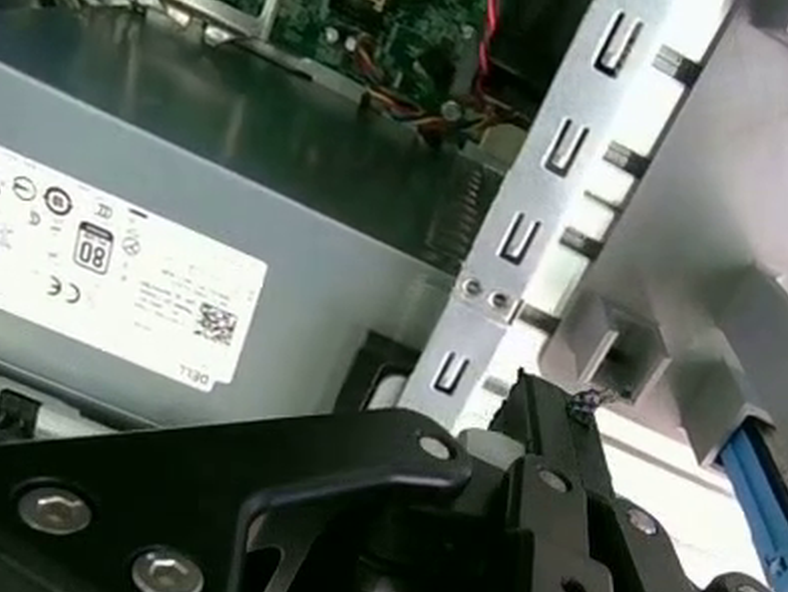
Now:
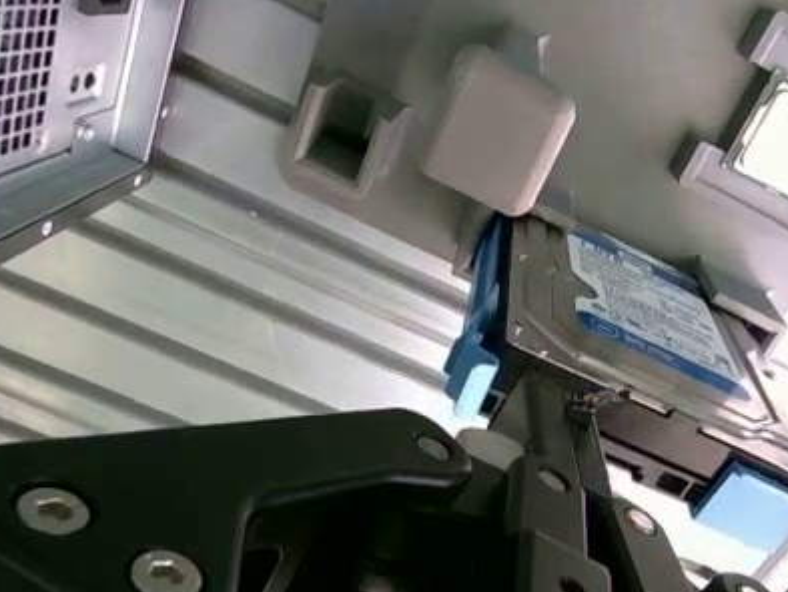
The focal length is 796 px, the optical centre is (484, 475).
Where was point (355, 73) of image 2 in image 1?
[619, 299]
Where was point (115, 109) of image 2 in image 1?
hidden
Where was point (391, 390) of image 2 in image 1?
hidden
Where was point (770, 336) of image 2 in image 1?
out of view
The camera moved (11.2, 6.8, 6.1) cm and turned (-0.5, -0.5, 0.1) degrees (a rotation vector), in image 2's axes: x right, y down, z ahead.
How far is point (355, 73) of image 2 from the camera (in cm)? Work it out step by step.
In image 1: (619, 299)
Lens distortion: small
Without the rotation = (619, 299) rotated by (0.5, 0.5, -0.1) degrees = (626, 291)
Parallax in x = 626 - 355 = 271 px
Pixels from centre = 626 - 484 = 142 px
Depth = (focal length * move right - pixels from centre * move ahead) / parallax = (796 * 11.2 - 142 * 6.1) / 271 = (8915.2 - 866.2) / 271 = 8049 / 271 = 29.7 cm
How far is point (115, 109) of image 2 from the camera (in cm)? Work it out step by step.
In image 1: hidden, so can't triangulate
Estimated depth: about 29.9 cm
